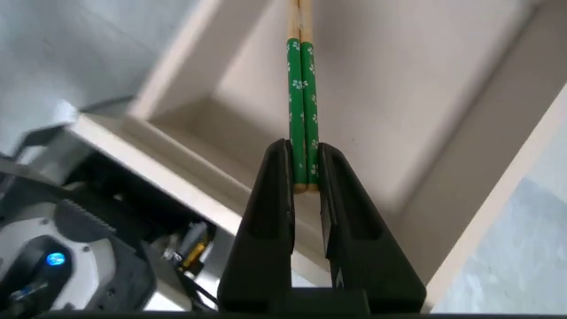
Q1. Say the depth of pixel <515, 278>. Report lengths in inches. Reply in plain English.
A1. I'd say 31.3 in.

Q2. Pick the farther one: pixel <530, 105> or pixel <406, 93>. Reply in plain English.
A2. Pixel <406, 93>, by depth.

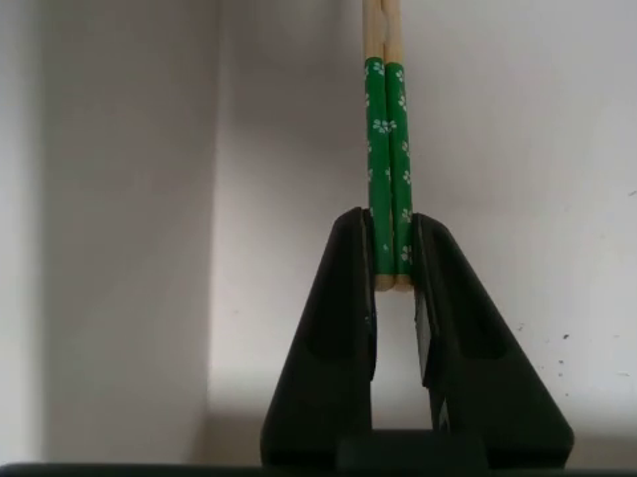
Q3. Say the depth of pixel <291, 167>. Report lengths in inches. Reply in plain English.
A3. I'd say 9.2 in.

